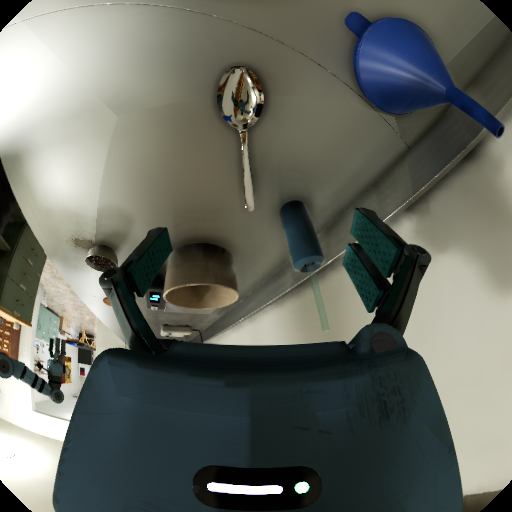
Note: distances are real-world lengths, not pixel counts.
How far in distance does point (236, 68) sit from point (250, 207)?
179 millimetres

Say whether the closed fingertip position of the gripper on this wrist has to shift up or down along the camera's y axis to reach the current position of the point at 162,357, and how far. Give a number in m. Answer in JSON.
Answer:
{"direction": "down", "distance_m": 0.034}

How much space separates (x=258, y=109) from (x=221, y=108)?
0.033 meters

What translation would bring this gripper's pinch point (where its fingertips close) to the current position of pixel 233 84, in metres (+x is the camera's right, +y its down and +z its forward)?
(-0.021, -0.133, 0.000)

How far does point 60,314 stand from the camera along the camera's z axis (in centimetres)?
346.1

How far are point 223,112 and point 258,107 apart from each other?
0.102 feet

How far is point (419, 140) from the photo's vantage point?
0.592 feet

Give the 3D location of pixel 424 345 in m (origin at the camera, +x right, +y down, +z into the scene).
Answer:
(0.204, 0.108, 0.172)

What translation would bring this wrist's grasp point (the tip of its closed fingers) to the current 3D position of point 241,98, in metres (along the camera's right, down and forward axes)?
(-0.015, -0.127, 0.014)

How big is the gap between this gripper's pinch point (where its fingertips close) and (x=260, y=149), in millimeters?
122

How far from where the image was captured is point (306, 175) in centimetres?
23.7

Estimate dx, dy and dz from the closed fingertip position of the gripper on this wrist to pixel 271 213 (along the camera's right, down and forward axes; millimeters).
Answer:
(20, -50, 163)

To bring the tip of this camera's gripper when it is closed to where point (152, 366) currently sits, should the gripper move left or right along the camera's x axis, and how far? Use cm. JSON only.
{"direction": "left", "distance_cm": 2.3}

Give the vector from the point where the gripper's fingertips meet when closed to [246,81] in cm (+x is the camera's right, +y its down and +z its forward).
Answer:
(-1.0, -13.4, -0.2)

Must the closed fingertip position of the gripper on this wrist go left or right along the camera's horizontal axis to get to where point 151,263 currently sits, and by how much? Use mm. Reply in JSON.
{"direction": "left", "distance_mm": 62}

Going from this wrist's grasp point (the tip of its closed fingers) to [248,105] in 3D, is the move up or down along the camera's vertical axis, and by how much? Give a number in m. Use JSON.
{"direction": "up", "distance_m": 0.123}

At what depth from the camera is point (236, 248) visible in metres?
0.362

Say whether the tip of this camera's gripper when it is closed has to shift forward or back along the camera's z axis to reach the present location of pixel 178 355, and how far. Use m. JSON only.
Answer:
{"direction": "back", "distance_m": 0.090}

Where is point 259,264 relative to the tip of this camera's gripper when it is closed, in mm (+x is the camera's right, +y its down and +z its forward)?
(5, 30, 298)

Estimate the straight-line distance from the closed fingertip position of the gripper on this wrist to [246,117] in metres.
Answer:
0.118
